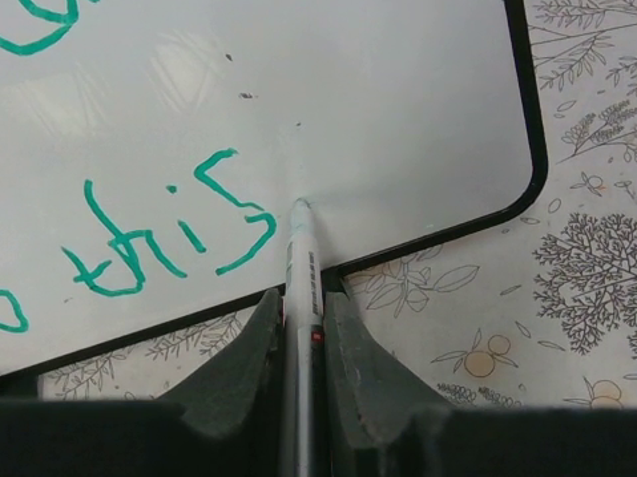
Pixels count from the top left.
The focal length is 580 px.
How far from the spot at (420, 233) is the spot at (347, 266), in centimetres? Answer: 3.1 centimetres
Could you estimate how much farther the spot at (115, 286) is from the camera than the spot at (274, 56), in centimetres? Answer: 4.1 centimetres
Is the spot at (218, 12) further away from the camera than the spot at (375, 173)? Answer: no
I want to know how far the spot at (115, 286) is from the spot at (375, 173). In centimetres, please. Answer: 11.3 centimetres
